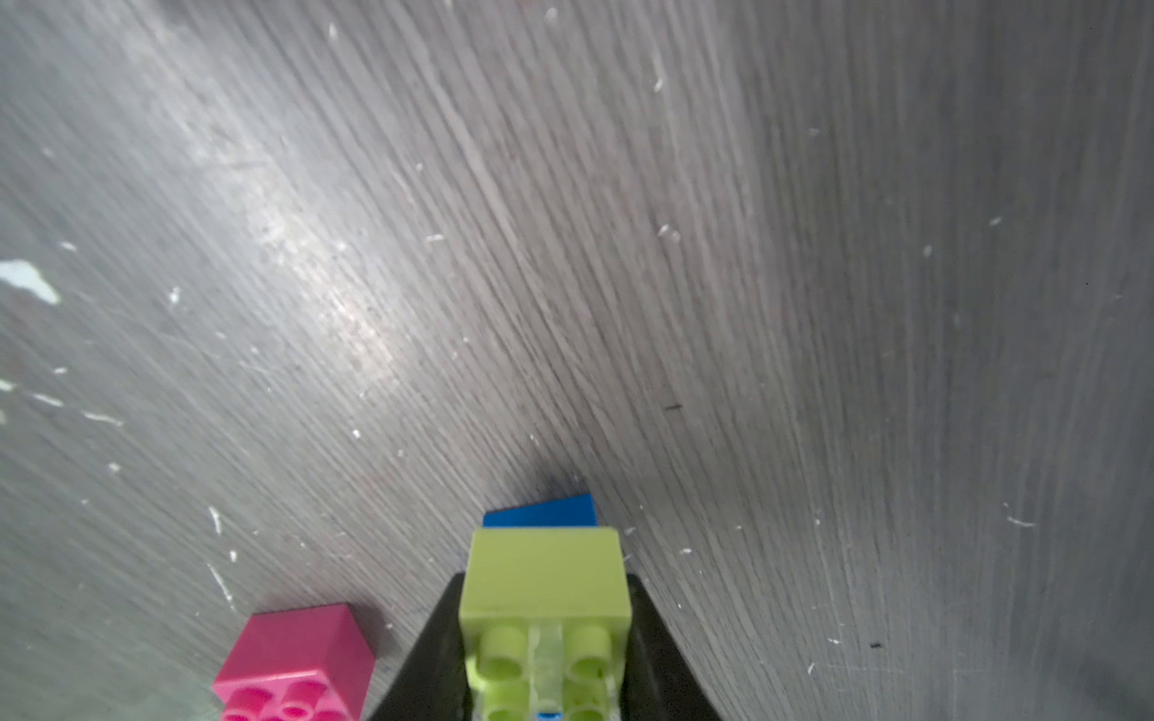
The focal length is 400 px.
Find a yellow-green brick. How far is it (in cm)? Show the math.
Position in the image: (547, 587)
Edges: (460, 623), (630, 623)
Span in the image = 630 - 460 = 170 px
Real span: about 3.1 cm
Distance = focal length * real span / span in the image = 400 * 3.1 / 170 = 7.3 cm
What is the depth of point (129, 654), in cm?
13.3
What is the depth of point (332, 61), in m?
0.07
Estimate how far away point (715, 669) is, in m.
0.16
